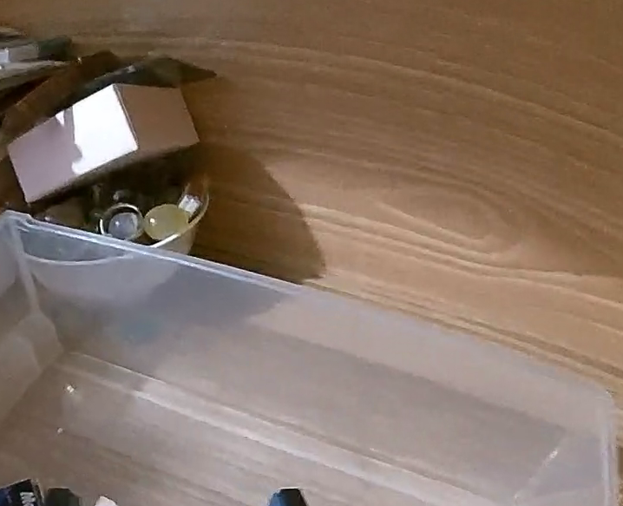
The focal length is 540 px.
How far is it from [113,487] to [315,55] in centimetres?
21.9

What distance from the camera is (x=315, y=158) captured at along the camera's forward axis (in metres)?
0.28

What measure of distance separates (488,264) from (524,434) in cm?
11.6

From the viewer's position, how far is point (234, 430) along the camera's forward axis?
0.22 meters

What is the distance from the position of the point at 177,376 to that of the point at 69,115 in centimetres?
13.1

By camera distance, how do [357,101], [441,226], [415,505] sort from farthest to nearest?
[441,226]
[357,101]
[415,505]

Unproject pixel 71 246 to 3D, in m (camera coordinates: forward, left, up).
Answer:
(0.206, 0.098, 0.005)

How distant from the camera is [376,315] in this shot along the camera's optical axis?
18.2cm

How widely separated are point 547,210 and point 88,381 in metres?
0.24

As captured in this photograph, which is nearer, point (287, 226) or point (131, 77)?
point (131, 77)

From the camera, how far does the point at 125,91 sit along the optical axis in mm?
225

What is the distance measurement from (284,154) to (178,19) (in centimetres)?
9.2

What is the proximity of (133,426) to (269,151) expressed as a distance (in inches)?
6.30

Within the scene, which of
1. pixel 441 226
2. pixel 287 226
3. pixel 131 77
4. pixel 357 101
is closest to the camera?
pixel 131 77

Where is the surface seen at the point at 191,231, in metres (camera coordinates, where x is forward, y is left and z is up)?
(0.257, 0.058, 0.011)

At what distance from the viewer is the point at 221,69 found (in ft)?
0.89

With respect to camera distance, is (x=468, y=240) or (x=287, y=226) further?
(x=287, y=226)

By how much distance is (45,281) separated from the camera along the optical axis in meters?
0.23

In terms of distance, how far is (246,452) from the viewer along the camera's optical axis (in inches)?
8.33

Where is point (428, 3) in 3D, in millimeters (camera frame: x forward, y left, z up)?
(227, -60, 116)

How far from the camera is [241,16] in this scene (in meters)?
0.25

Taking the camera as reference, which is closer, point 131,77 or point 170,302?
point 170,302

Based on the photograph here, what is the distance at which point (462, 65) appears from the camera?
238 mm
